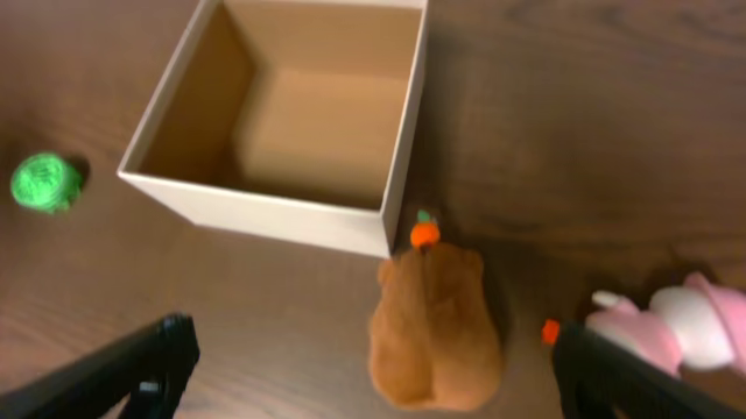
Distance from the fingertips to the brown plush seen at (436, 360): 5 inches.
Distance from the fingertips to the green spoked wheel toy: 16 inches.
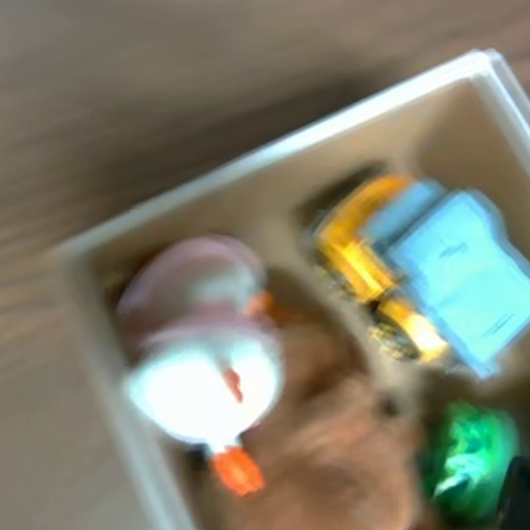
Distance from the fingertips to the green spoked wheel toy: 8 inches.
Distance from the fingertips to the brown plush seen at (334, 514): 5 inches.
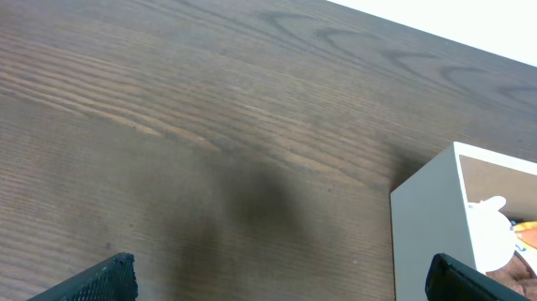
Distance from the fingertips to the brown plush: 9 inches.
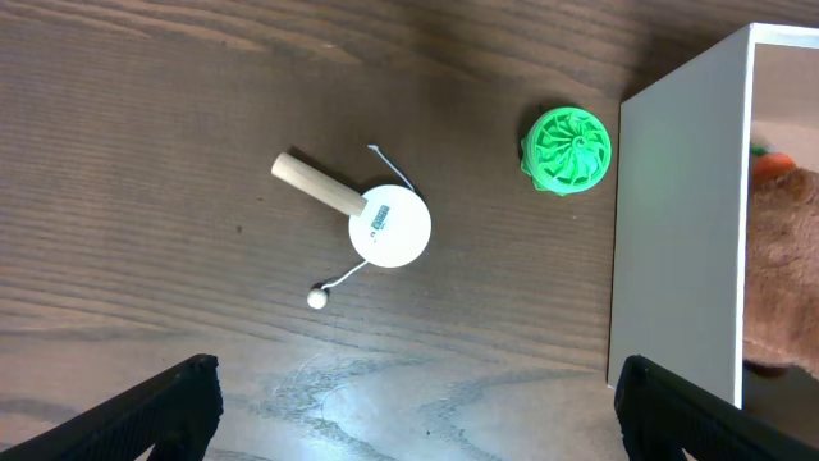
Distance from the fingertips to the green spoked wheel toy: 8 inches.
